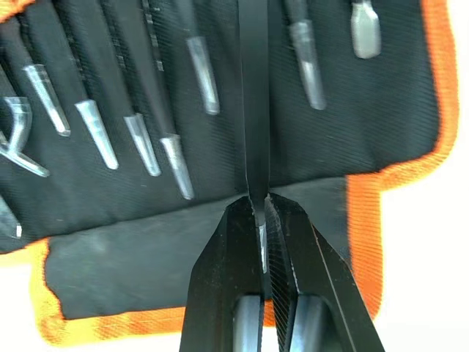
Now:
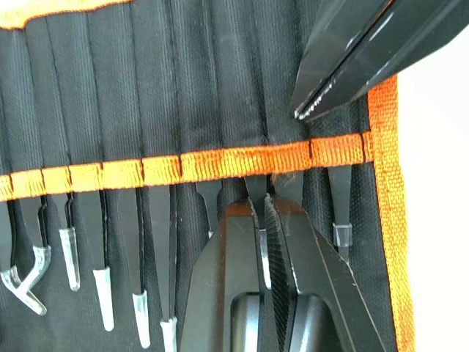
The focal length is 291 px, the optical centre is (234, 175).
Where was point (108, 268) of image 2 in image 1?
[92, 100]
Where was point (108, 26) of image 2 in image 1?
out of view
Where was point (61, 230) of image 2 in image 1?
[25, 68]
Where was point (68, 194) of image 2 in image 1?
[17, 17]
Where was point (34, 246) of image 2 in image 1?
[6, 97]
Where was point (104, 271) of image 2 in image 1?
[88, 103]
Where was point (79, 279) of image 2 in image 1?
[67, 123]
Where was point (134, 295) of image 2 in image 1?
[126, 118]
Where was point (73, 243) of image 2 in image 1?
[47, 83]
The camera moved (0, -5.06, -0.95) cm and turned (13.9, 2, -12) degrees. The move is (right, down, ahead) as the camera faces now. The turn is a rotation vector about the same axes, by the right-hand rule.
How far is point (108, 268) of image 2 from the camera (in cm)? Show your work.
Same point in image 1: (92, 100)
Lens distortion: small
With the camera's turn undone = (92, 100) rotated by (-13.9, -2, 12) degrees = (97, 143)
Disparity in y = 143 - 268 = -125 px
Pixels from centre = 143 - 175 = -32 px
Depth = (focal length × move down - pixels from centre × move ahead) / disparity = (291 × (-5.06) - (-32) × (-0.95)) / (-125) = (-1472.46 - 30.4) / (-125) = -1502.86 / (-125) = 12.0 cm
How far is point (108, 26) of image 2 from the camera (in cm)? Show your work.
Same point in image 1: out of view, so can't triangulate
Estimated depth ≈ 10.8 cm
